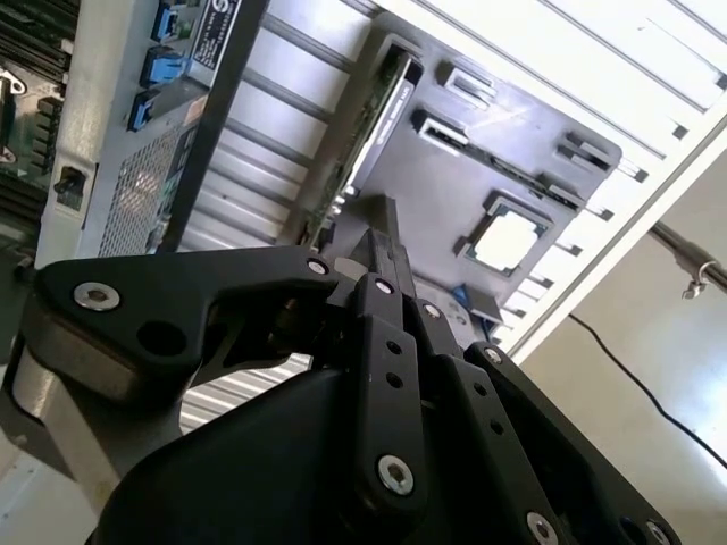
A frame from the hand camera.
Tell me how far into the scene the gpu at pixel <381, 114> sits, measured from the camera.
0.264 metres.
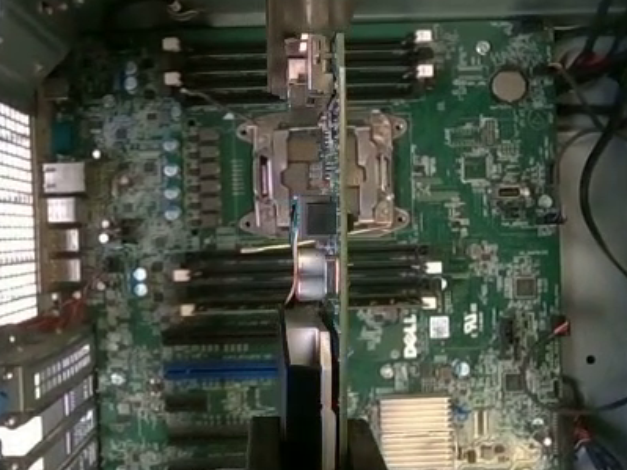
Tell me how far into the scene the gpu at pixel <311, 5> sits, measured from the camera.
0.150 metres.
